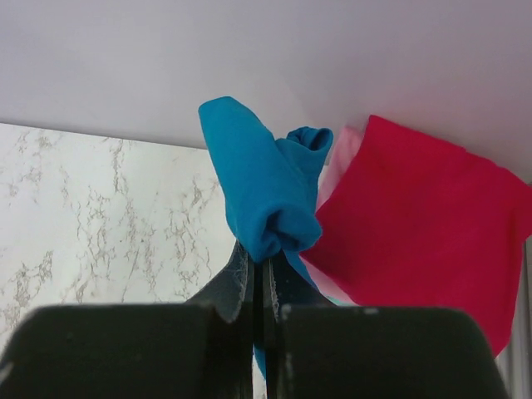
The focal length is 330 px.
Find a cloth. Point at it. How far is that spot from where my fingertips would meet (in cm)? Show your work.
Where the fingertips would meet: pixel (260, 245), depth ≈ 14.9 cm
Cloth: pixel (426, 222), depth ≈ 37.2 cm
Forward = object depth − fingertip depth = 37.2 − 14.9 = 22.3 cm
Right of the fingertips ≈ 18.8 cm
Down from the fingertips ≈ 0.5 cm
Distance = √(forward² + right² + down²) = √(22.3² + 18.8² + 0.5²) = 29.2 cm
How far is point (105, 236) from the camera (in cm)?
53.0
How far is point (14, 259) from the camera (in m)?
0.54
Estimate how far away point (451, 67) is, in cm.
30.8
